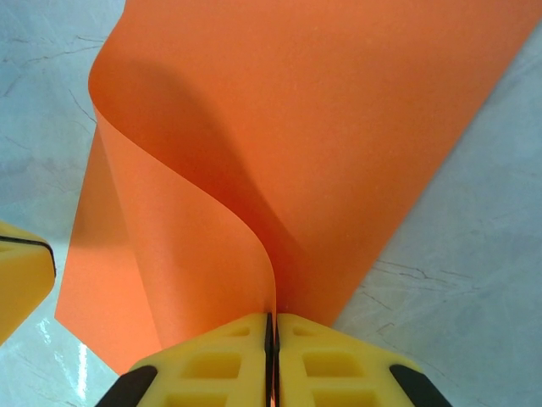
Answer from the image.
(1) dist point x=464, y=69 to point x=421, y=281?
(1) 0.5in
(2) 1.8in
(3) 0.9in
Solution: 2
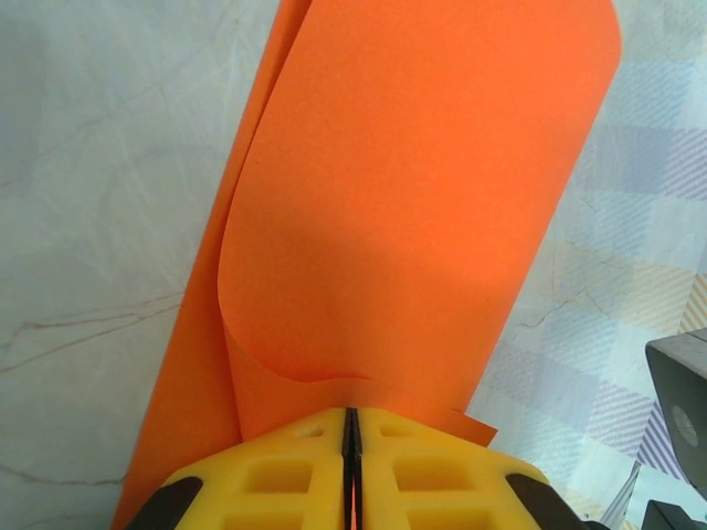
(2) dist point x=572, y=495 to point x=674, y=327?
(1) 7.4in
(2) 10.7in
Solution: 2
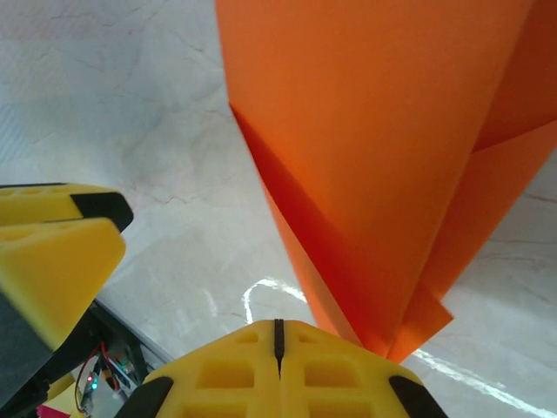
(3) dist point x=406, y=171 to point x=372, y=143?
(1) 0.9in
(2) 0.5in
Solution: 2
